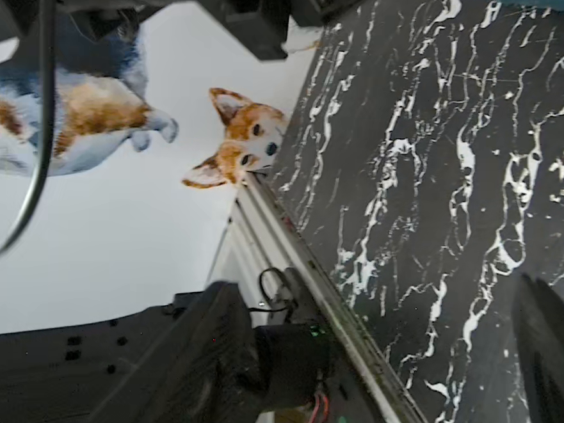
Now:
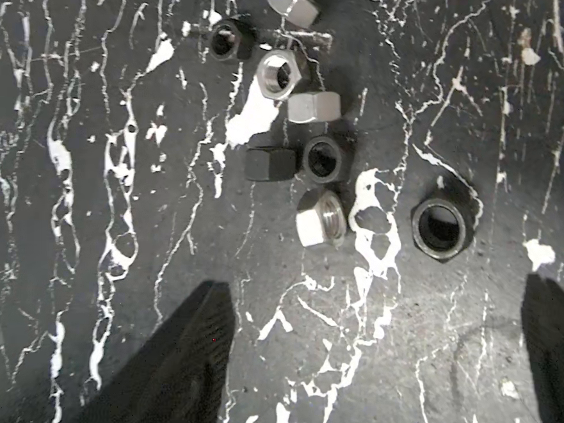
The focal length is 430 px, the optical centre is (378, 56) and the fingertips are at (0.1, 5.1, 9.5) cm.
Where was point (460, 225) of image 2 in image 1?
out of view
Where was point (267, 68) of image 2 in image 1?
out of view
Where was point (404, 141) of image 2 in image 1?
out of view
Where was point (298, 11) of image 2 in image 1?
out of view
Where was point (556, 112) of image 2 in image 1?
out of view
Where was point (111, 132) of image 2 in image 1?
[516, 152]
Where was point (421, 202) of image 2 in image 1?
out of view
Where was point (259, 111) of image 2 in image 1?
out of view
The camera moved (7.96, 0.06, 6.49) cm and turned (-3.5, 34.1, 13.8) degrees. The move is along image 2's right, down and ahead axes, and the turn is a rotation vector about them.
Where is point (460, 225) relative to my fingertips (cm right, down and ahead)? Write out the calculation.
Same point in image 1: out of view, so can't triangulate
Depth ~ 16.9 cm
Right of the camera ~ 3.2 cm
Down from the camera ~ 6.2 cm
Offset = (right, down, depth) - fingertips = (3.2, 6.2, 16.9) - (0.1, 5.1, 9.5) = (3.1, 1.1, 7.4) cm
Between the fingers? no
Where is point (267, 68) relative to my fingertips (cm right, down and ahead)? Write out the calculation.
Same point in image 1: out of view, so can't triangulate
Depth ~ 21.5 cm
Right of the camera = (x - centre x) * depth / focal length = (267 - 378) * 21.5 / 430 = -5.5 cm
Down from the camera = (y - centre y) * depth / focal length = (68 - 56) * 21.5 / 430 = 0.6 cm
Offset = (right, down, depth) - fingertips = (-5.5, 0.6, 21.5) - (0.1, 5.1, 9.5) = (-5.6, -4.5, 12.0) cm
Between the fingers? no
